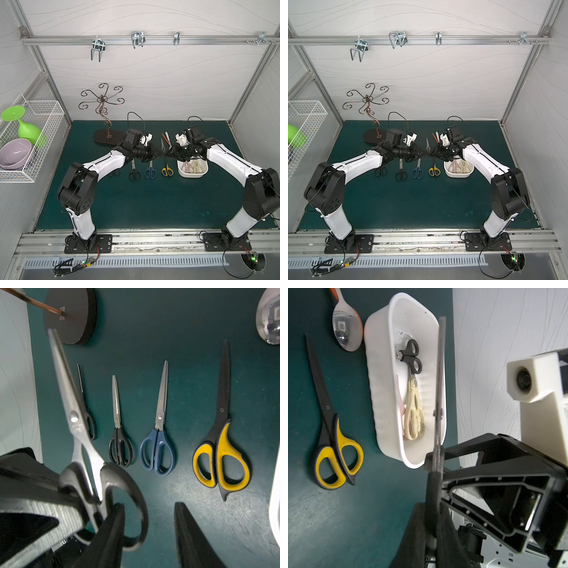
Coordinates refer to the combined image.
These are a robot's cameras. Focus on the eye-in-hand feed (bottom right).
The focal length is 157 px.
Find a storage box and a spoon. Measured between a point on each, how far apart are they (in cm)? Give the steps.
Storage box: pixel (379, 385), depth ~ 21.7 cm
Spoon: pixel (346, 329), depth ~ 19.9 cm
Offset across the image ~ 7.1 cm
Depth offset = 21.7 - 19.9 = 1.8 cm
Distance = sqrt(offset across the image**2 + depth offset**2) = sqrt(7.1**2 + 1.8**2) = 7.3 cm
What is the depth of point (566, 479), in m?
0.107
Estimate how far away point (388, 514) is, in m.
0.292
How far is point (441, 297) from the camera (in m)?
0.441
